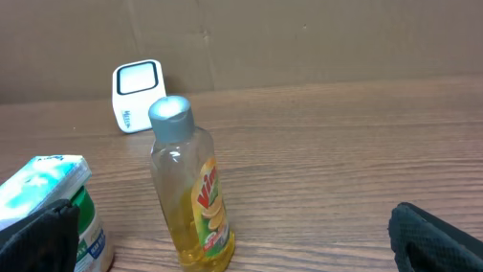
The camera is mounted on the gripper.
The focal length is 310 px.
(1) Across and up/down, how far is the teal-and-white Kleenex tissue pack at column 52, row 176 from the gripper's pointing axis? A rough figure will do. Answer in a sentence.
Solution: It's 16 cm to the left and 9 cm down.
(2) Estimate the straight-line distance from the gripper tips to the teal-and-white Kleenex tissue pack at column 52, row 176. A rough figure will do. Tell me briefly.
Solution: 22 cm from the fingertips.
